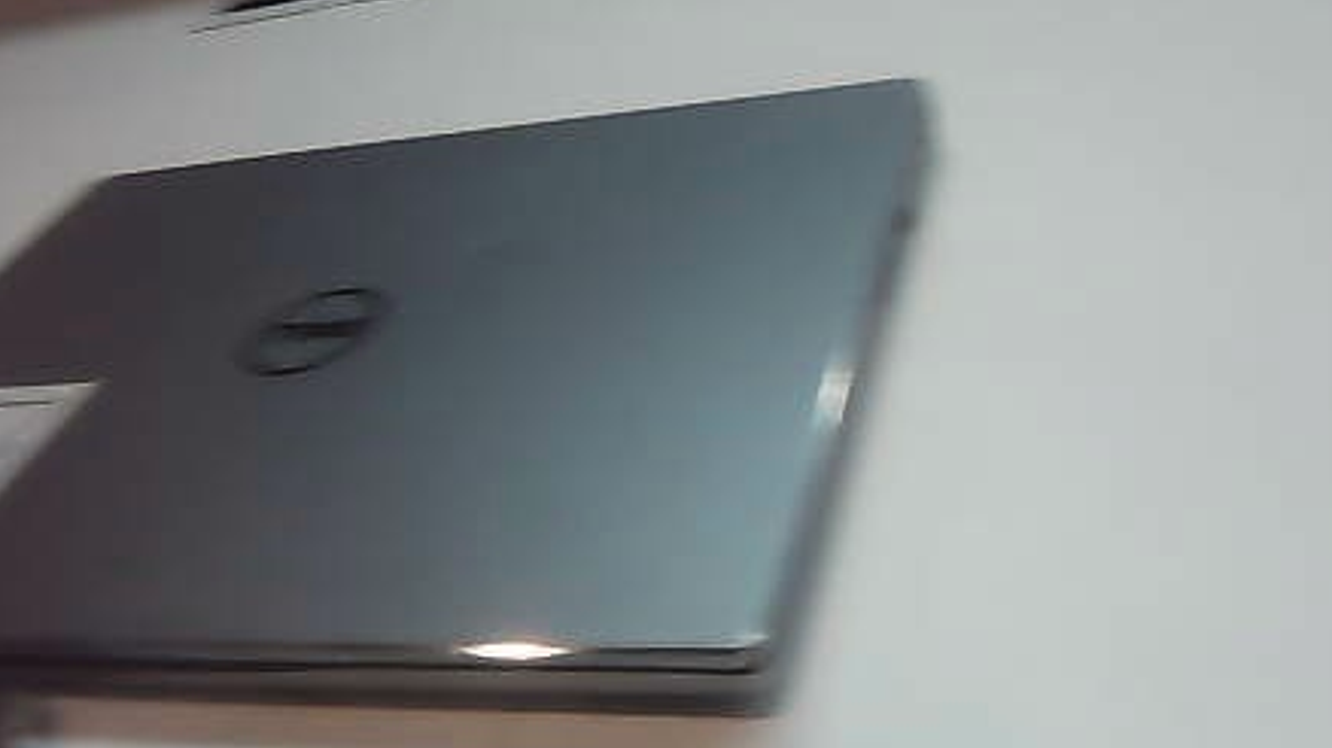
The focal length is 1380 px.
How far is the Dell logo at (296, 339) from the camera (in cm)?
37.4
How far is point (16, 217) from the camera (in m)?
0.581
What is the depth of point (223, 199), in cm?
48.3
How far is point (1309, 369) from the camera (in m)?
0.306
